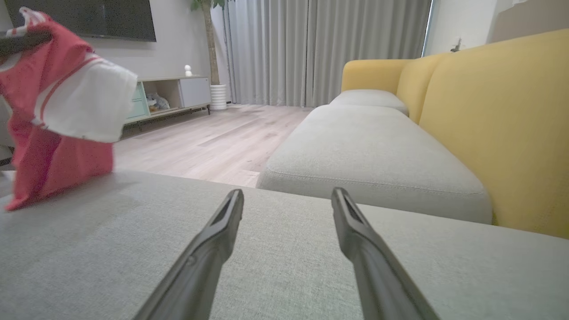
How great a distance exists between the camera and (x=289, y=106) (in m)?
3.715

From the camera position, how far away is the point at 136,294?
0.197 m

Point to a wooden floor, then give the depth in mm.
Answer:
(213, 142), 1905 mm

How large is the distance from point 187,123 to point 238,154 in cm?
131.8

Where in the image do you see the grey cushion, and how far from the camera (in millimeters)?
(111,249), 249 millimeters

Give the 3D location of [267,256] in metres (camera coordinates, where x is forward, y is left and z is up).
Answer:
(0.237, 0.019, -0.086)

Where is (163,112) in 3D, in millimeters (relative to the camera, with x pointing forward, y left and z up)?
(2351, 1308, 710)

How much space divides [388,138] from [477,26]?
4.746ft

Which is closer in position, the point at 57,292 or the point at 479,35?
the point at 57,292

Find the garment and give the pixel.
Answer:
[58, 111]

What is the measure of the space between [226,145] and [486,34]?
189.0 centimetres

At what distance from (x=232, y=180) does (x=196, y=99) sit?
6.434 ft

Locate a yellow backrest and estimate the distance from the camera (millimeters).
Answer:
(502, 120), 517 millimeters

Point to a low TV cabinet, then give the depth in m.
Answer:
(173, 95), 2.552 m

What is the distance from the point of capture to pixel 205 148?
1.774 metres

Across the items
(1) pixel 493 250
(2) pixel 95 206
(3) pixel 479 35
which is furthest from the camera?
(3) pixel 479 35

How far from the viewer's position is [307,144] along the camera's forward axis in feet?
2.200

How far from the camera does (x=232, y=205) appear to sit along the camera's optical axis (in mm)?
95

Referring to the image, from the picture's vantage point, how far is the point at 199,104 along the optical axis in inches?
111.16

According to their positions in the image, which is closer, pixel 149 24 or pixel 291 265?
pixel 291 265

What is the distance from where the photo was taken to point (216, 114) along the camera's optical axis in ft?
10.158

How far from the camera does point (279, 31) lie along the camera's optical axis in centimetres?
333.0
